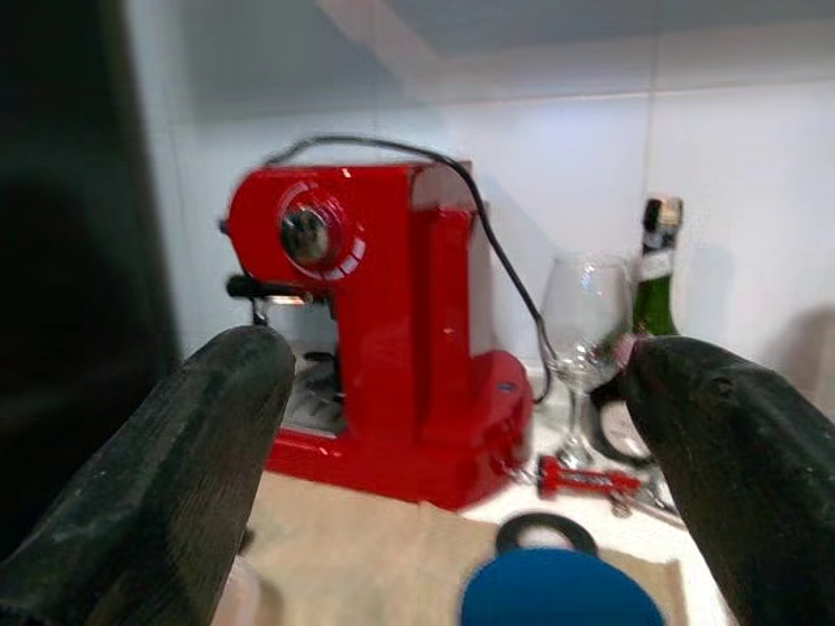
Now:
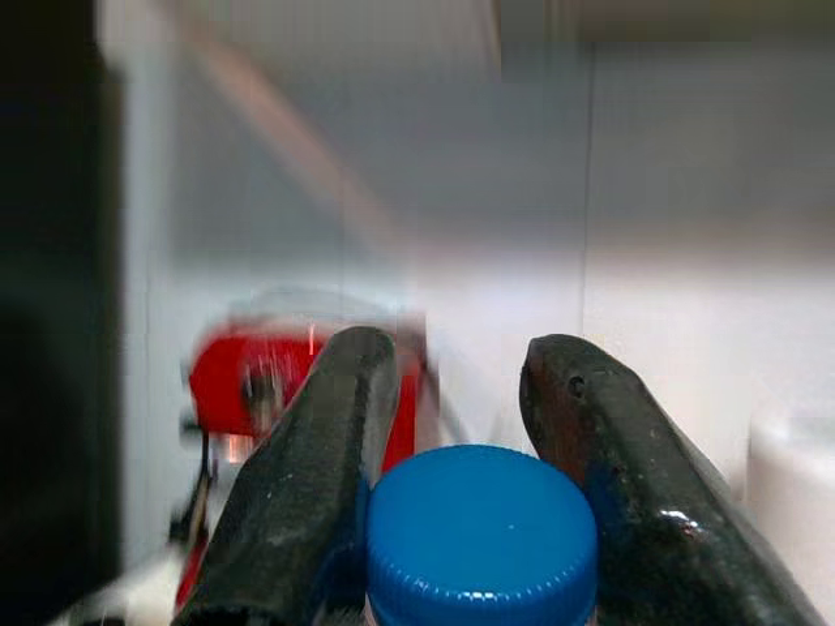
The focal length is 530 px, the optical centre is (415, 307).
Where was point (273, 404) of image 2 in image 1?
[319, 249]
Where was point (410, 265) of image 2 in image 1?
[451, 101]
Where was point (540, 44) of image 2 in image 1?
out of view
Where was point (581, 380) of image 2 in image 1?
on the gripper
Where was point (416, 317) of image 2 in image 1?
[461, 160]
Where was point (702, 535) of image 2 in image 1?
on the gripper
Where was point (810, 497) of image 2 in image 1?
out of view
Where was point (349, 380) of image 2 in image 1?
on the gripper
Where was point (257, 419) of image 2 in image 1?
[302, 267]
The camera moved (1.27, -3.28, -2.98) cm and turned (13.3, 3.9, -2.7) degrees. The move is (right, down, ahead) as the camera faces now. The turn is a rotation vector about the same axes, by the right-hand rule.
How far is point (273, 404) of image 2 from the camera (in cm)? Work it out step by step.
Match in image 1: (319, 249)
Lens distortion: small
Corrected for the turn = (319, 249) rotated by (-13.3, -3.9, 2.7) degrees = (281, 367)
Shift in y = 367 − 404 = -37 px
Pixels from centre = 367 − 307 = 60 px
Depth = (focal length × move down − pixels from centre × move ahead) / shift = (530 × (-3.28) − 60 × (-2.98)) / (-37) = (-1738.4 − (-178.8)) / (-37) = -1559.6 / (-37) = 42.2 cm
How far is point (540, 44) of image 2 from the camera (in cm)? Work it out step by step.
Match in image 1: out of view, so can't triangulate
Estimated depth ≈ 56.6 cm
